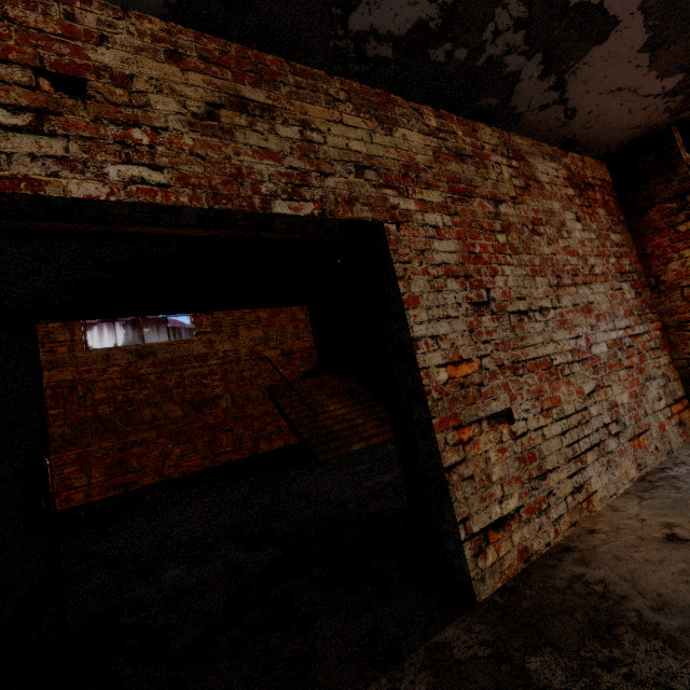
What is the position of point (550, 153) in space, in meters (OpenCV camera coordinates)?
(2.04, -1.90, 3.43)

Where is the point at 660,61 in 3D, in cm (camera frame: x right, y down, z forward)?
(246, -221, 269)

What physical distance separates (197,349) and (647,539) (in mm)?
9990

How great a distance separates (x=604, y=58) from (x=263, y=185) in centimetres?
277

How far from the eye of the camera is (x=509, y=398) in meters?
2.32

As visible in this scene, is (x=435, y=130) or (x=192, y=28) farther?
(x=435, y=130)

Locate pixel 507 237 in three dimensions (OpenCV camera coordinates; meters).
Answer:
(1.29, -0.85, 2.73)

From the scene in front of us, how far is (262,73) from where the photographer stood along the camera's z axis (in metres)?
1.92

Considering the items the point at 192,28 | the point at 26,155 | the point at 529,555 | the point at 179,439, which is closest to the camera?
the point at 26,155

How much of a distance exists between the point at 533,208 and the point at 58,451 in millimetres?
10335

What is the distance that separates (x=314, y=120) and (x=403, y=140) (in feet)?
2.26

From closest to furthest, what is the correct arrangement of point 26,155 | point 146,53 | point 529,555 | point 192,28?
point 26,155
point 146,53
point 192,28
point 529,555

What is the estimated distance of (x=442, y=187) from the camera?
2477 millimetres

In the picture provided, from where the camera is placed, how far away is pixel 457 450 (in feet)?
6.57

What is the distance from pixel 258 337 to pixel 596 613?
1019cm

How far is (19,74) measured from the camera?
1.34 meters

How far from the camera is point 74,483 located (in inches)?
316

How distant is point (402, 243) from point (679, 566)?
2.28 meters

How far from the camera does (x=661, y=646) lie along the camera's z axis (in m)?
1.37

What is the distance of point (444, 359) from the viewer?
6.93 feet

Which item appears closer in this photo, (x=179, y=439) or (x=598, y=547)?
(x=598, y=547)

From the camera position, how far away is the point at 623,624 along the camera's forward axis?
59.2 inches
